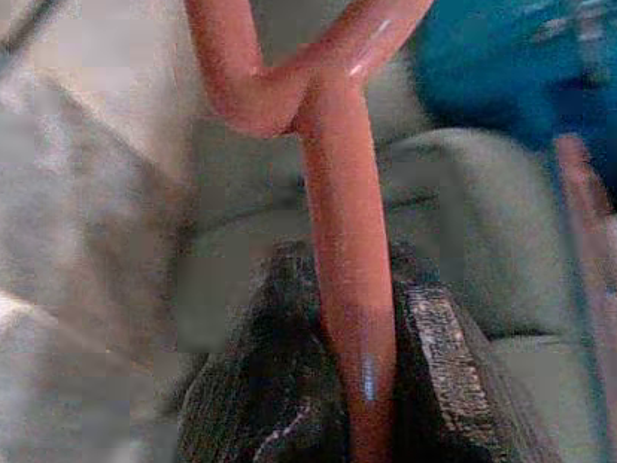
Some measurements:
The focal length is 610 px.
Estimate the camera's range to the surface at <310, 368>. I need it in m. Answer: 0.063
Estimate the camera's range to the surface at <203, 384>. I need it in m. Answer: 0.063
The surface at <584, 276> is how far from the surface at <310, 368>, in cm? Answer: 55.9
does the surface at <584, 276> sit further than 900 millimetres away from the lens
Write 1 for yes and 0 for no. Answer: 0
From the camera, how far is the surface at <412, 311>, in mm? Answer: 67
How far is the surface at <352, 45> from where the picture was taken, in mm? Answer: 67
